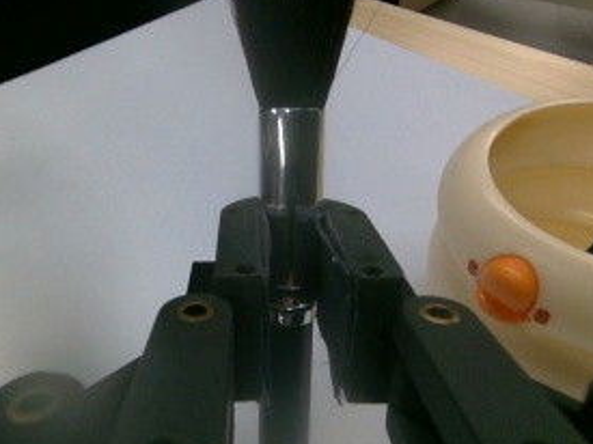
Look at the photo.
<question>The silver ferrule @ (290, 123): how long?</question>
<answer>18 mm</answer>
<question>What's the silver ferrule @ (290, 123)'s width?</question>
<answer>10 mm</answer>
<question>Compute the depth of the silver ferrule @ (290, 123) in camera coordinates.
a. 157 mm b. 588 mm c. 81 mm d. 304 mm</question>
<answer>c</answer>
